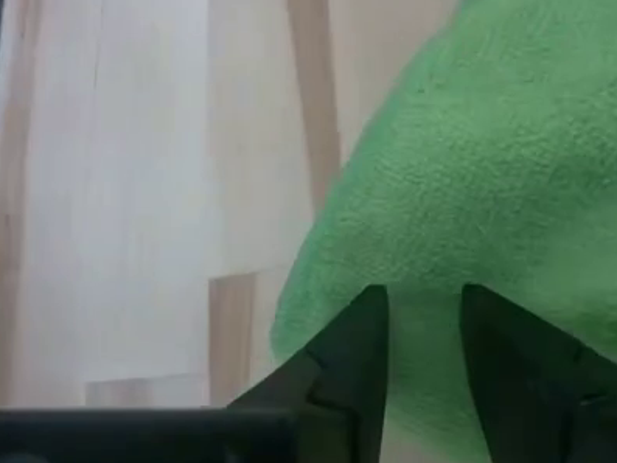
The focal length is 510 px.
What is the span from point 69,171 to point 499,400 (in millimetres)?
164

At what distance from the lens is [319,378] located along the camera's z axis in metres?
0.07

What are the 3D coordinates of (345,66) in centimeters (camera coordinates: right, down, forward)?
(1.1, -5.0, 15.0)

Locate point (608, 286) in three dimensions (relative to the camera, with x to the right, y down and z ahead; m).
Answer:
(0.061, 0.011, 0.096)

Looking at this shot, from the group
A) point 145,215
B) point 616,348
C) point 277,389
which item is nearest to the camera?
point 277,389

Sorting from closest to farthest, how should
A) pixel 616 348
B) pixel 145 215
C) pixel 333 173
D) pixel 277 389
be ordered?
pixel 277 389 → pixel 616 348 → pixel 333 173 → pixel 145 215

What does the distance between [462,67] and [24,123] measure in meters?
0.17

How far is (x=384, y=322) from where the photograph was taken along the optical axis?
92 millimetres

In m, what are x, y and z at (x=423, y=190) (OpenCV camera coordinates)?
(0.025, -0.009, 0.108)

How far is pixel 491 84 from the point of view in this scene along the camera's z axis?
109 mm

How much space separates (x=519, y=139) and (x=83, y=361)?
0.474 feet

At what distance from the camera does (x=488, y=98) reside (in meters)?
0.11

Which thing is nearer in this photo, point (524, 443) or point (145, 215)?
point (524, 443)

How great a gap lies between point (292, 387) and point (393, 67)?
0.352 feet

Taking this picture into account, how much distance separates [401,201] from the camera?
11.0 cm

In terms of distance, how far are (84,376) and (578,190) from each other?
0.15 metres

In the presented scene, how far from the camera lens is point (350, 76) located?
0.15 meters

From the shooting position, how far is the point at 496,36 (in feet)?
0.37

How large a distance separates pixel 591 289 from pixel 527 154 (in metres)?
0.03

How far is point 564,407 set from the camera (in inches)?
2.29

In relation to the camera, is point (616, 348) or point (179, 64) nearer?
point (616, 348)

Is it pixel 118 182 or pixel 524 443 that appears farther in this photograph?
pixel 118 182

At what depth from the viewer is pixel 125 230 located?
0.17 m
